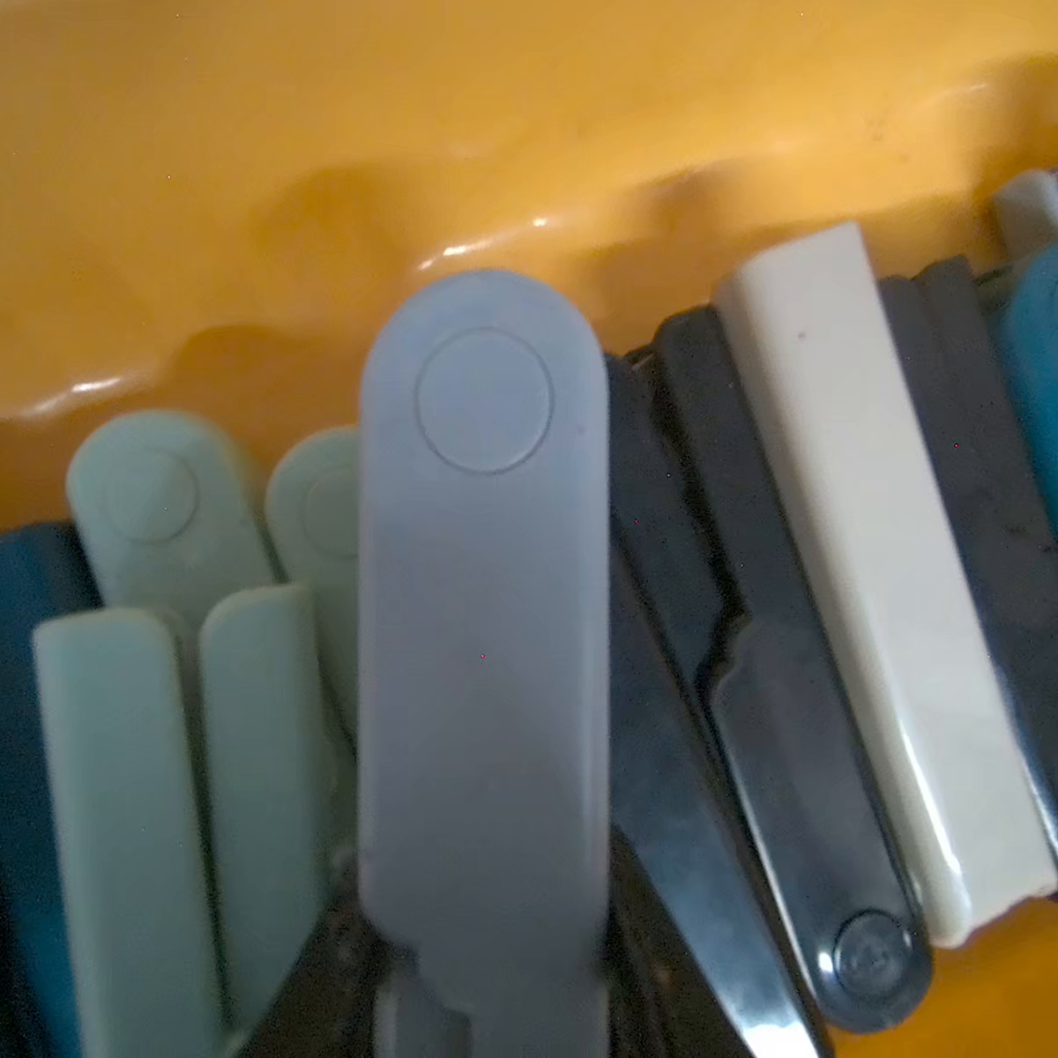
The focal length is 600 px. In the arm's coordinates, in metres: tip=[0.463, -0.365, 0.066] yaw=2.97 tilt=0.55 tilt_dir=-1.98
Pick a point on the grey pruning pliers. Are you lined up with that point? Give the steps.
Grey pruning pliers: at (480, 596)
Where the gripper would land: (490, 853)
Error right in the image ≈ -0.005 m
Error up in the image ≈ 0.040 m
Image right, in the arm's axes = (cos(yaw), sin(yaw)) = (cos(2.97), sin(2.97)) = (-0.985, 0.171)
Image up, in the arm's axes = (-sin(yaw), cos(yaw)) = (-0.171, -0.985)
Move = error right × image right + error up × image up = -0.005 × (-0.985, 0.171) + 0.040 × (-0.171, -0.985) = (-0.002, -0.040) m
Target = tip + move = (0.463, -0.365) + (-0.002, -0.040) = (0.461, -0.405) m
Length of the move = √((-0.002)² + (-0.040)²) = 0.040 m
Lined up (within 0.02 m)? 0.040 ≥ 0.02, so no
